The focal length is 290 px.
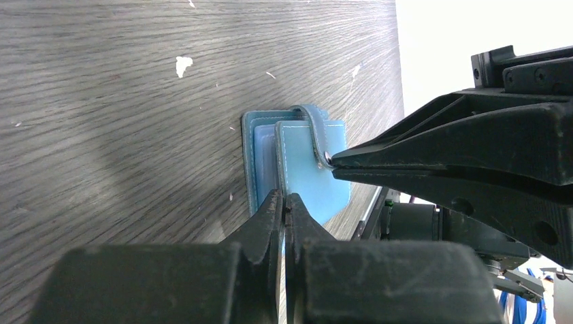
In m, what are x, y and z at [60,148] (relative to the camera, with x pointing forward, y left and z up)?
(0.082, 0.063, 0.004)

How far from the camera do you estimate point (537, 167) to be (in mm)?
87

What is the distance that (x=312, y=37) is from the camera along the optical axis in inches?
8.75

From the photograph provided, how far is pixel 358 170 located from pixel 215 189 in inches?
3.11

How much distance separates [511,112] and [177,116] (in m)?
0.117

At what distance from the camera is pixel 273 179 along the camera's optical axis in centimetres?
15.3

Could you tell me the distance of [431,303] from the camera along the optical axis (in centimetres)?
3.0

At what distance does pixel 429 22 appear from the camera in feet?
1.710

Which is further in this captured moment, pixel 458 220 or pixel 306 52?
pixel 458 220

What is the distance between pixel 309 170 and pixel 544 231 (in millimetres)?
104

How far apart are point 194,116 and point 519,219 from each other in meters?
0.128

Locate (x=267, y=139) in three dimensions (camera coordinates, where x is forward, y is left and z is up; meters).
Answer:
(0.150, 0.010, 0.011)

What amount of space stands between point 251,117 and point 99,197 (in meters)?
0.081

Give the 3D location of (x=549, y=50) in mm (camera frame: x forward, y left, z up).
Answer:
(111, -100, 42)

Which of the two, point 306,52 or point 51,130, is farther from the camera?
point 306,52

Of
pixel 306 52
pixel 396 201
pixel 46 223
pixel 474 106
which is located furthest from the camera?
pixel 396 201

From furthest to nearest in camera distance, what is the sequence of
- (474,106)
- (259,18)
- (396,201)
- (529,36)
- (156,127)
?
(529,36), (396,201), (259,18), (474,106), (156,127)

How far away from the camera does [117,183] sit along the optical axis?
0.096 metres

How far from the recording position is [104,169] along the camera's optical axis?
9.2 cm

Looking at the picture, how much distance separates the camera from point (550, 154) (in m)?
0.082

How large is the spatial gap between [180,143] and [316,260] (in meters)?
0.097

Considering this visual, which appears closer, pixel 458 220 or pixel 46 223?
pixel 46 223

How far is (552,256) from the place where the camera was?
0.091 metres
